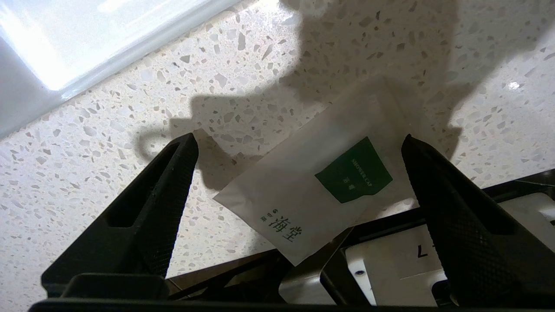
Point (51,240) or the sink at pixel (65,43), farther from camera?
The sink at pixel (65,43)

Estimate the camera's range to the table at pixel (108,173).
Roughly 15.1 centimeters

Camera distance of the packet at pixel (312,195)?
Roughly 14.5 centimeters

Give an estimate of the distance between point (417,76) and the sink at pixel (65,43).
Roughly 27.5 centimeters

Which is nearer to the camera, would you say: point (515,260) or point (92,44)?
Point (515,260)

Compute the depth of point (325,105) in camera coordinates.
Roughly 12.7 centimeters

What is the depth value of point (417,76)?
Roughly 11.8 centimeters

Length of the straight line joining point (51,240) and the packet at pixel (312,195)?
Roughly 17.6 centimeters

